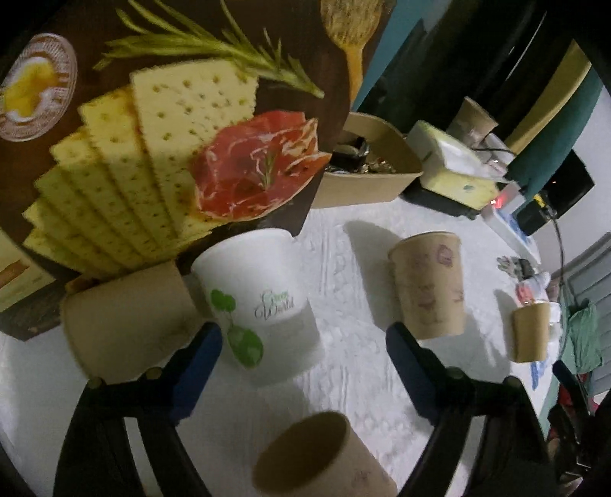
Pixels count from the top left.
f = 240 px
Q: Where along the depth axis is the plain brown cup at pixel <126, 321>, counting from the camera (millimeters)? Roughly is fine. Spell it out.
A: One hundred millimetres
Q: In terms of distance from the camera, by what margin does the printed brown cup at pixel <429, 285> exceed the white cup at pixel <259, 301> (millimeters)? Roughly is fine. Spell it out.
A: Thirty-nine millimetres
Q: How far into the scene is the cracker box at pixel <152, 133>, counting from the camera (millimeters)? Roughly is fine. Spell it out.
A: Sixty-seven millimetres
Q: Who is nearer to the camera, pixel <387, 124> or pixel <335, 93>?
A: Pixel <335, 93>
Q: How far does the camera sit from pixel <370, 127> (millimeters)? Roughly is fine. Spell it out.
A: Two hundred sixty-four millimetres
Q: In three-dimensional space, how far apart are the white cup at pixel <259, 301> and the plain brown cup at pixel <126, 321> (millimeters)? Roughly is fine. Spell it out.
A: Seventy-nine millimetres
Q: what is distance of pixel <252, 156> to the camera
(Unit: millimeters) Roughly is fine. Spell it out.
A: One hundred nine millimetres
